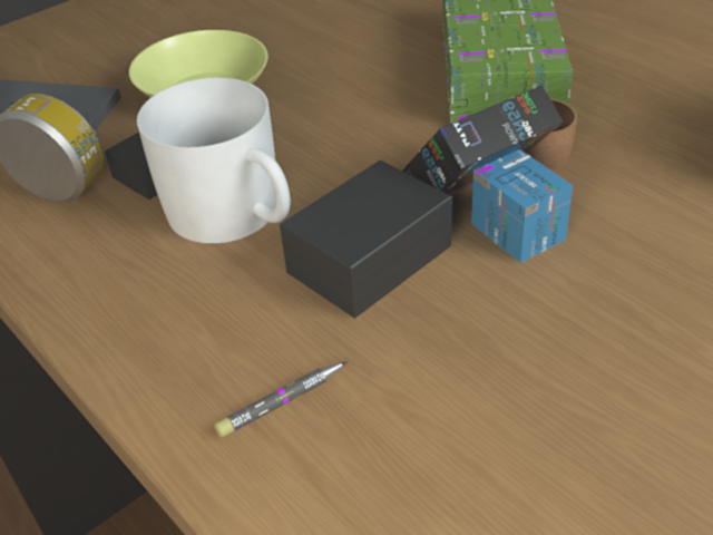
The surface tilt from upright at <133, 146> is 90°.
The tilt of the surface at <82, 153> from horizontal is 79°.
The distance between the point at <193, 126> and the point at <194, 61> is 18.7 cm.
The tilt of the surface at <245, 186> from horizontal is 88°.
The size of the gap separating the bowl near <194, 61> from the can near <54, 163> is 9.3 cm.
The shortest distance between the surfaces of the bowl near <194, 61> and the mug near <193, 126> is 7.3 cm.
